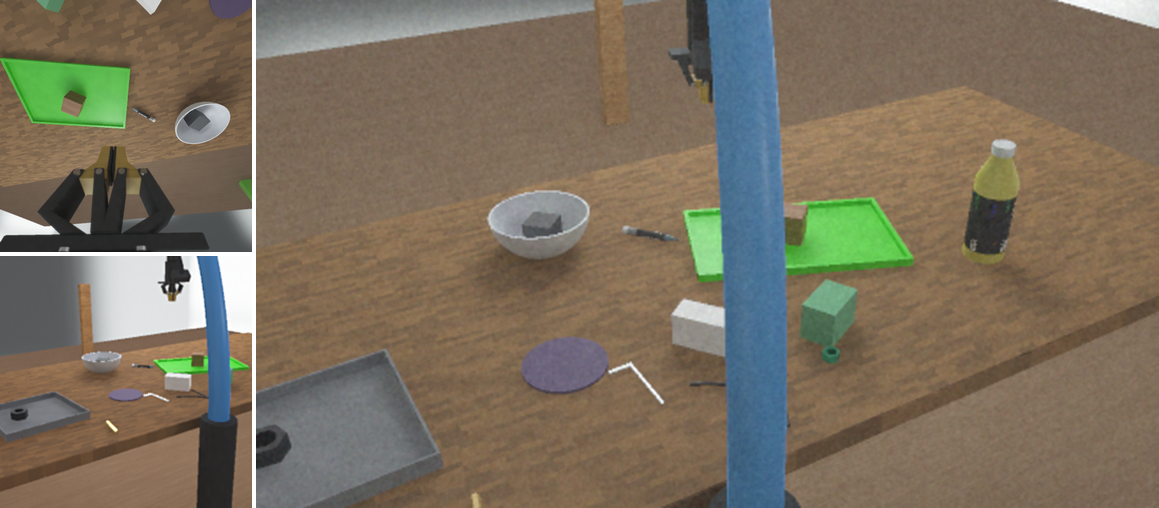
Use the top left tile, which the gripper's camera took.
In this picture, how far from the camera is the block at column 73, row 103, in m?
About 0.310 m.
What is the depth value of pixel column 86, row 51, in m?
Estimated at 0.281 m.
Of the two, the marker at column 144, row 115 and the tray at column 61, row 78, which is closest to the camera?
The tray is nearer.
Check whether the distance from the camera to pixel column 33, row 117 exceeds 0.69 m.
no
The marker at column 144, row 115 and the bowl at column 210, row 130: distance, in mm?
213 mm or so.
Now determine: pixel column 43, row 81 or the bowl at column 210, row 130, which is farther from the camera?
The bowl at column 210, row 130.
